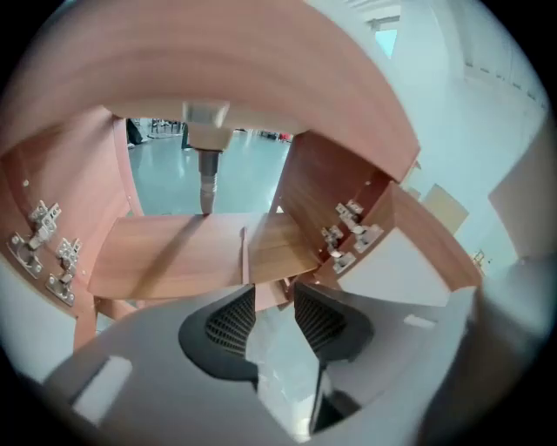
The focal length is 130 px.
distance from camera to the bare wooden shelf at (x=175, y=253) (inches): 9.2
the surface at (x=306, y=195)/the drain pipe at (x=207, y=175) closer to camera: drain pipe at (x=207, y=175)
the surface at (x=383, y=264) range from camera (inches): 7.3
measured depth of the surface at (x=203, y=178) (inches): 9.1
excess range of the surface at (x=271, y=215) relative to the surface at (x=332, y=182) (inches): 5.2
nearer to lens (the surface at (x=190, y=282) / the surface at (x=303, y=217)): surface at (x=190, y=282)
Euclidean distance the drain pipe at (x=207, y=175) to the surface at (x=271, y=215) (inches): 9.4
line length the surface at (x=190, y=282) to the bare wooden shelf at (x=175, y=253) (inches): 3.0
